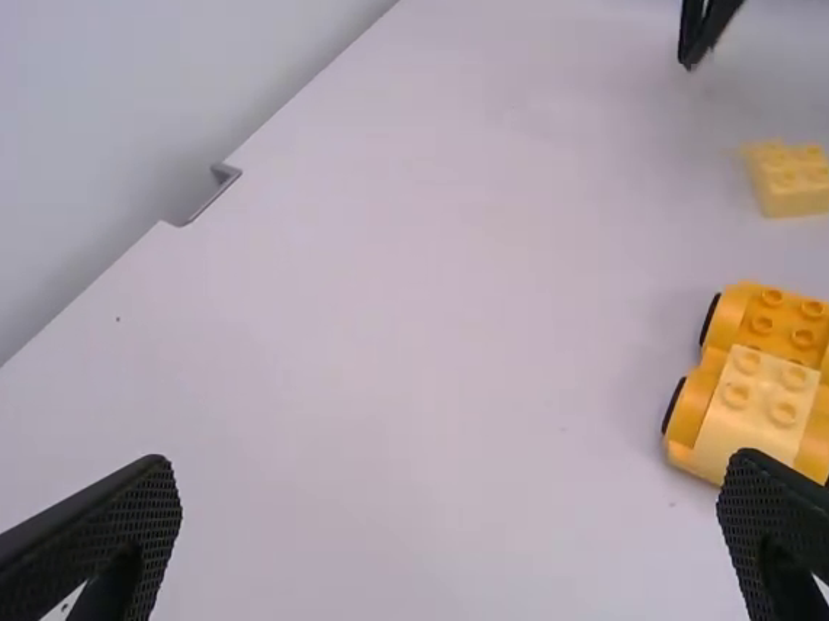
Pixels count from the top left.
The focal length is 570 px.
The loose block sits 282 millimeters from the gripper's fingertips.
